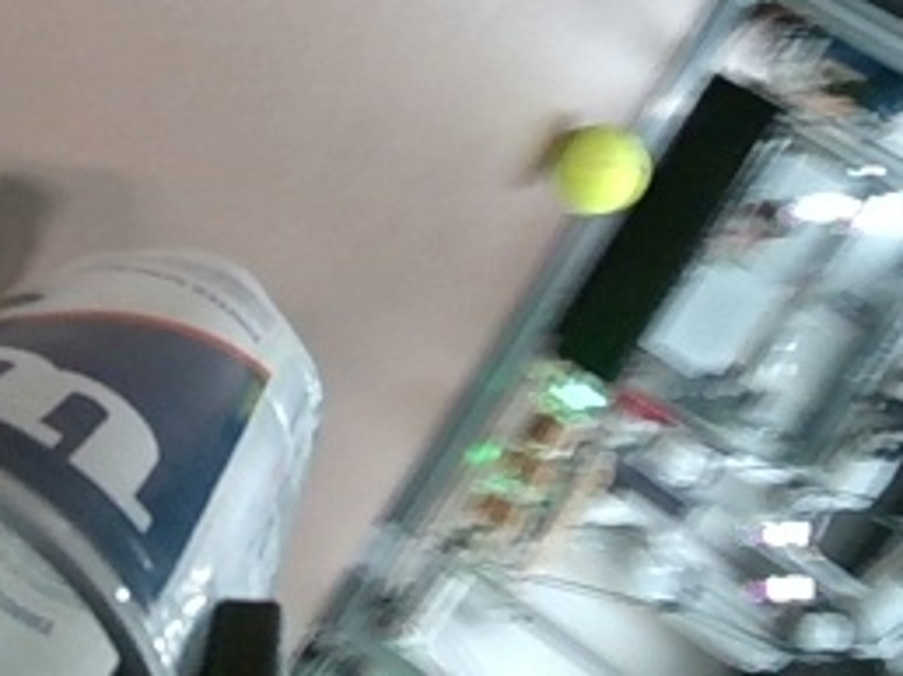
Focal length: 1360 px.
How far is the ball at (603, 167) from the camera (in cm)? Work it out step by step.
Real span: about 6.2 cm
Edges: (554, 184), (644, 154)
Span in the image = sqrt((644 - 554)^2 + (184 - 154)^2) = 95 px
Distance = focal length * real span / span in the image = 1360 * 6.2 / 95 = 88.8 cm
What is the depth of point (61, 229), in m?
0.34
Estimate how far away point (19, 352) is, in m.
0.17
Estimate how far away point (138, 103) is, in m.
0.33
